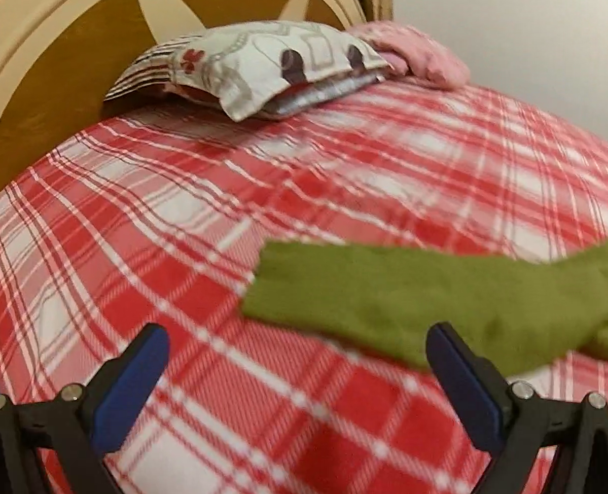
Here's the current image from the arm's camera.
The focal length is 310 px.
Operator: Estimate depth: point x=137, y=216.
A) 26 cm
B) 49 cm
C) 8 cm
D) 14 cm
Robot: A
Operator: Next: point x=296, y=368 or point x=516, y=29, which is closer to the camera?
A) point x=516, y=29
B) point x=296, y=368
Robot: B
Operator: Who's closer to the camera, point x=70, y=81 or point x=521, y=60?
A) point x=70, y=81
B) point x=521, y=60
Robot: A
